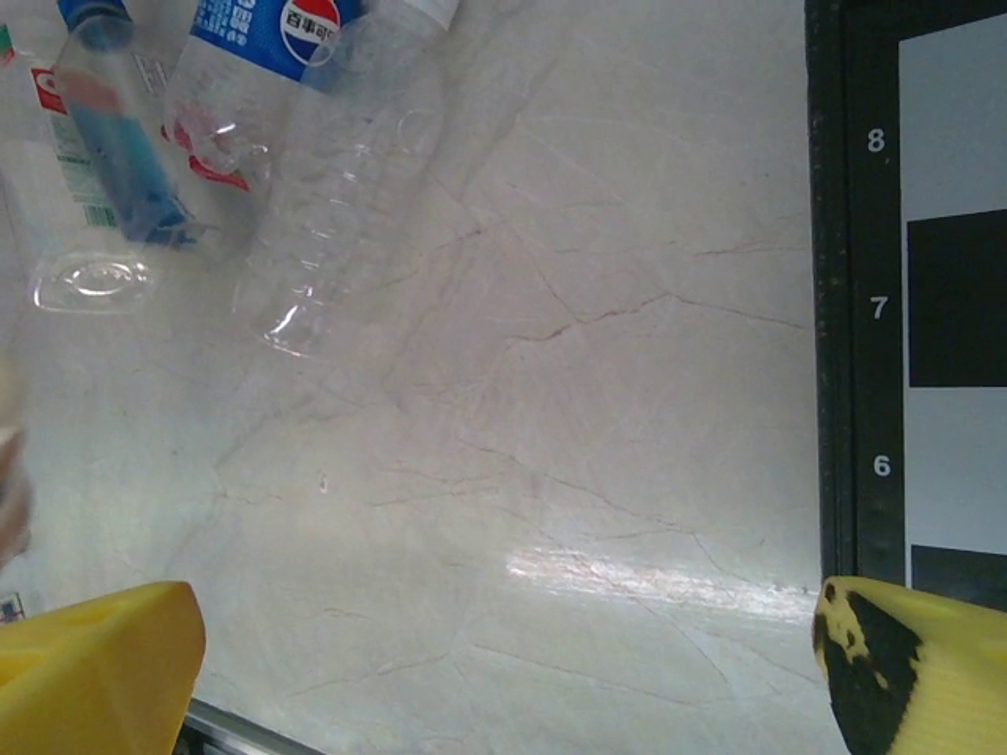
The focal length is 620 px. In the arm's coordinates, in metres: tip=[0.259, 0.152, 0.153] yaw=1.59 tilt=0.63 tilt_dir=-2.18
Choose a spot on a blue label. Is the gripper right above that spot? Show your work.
Blue label: at (260, 30)
Spot straight below the gripper: (714, 440)
Offset right in the picture ~ -0.157 m
Offset up in the picture ~ 0.153 m
Picture right, in the arm's axes = (cos(yaw), sin(yaw)) = (cos(1.59), sin(1.59)) = (-0.019, 1.000)
Picture up, in the arm's axes = (-sin(yaw), cos(yaw)) = (-1.000, -0.019)
Move = offset right * picture right + offset up * picture up = -0.157 * (-0.019, 1.000) + 0.153 * (-1.000, -0.019) = (-0.150, -0.160) m
New position = tip + move = (0.259, 0.152) + (-0.150, -0.160) = (0.109, -0.008) m
Distance to move = sqrt((-0.150)**2 + (-0.160)**2) = 0.219 m
Lined up (within 0.02 m)? 0.219 >= 0.02, so no
